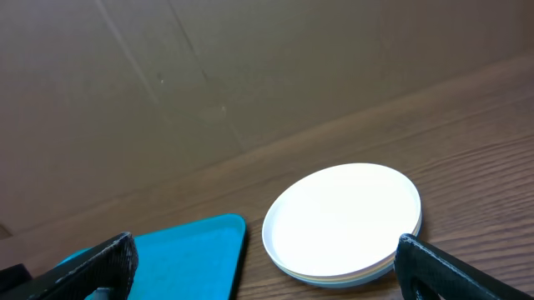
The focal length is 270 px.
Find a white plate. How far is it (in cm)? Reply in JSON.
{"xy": [340, 217], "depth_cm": 34.1}
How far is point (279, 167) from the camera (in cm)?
52.6
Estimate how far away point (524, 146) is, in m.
0.326
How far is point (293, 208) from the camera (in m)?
0.375
